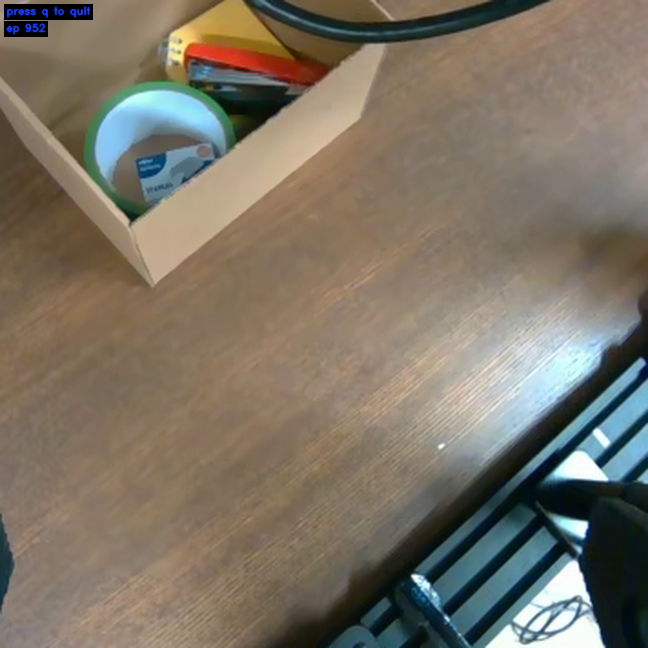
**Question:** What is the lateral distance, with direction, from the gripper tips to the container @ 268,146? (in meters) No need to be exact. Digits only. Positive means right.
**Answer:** -0.02

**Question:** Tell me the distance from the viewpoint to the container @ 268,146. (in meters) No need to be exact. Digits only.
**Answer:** 0.33

